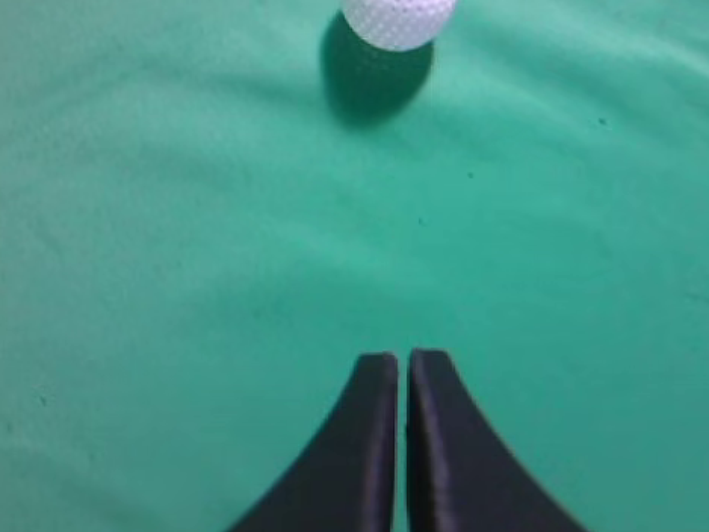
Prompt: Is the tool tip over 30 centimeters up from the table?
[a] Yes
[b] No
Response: b

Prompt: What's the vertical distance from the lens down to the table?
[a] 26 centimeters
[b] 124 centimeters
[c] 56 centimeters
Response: a

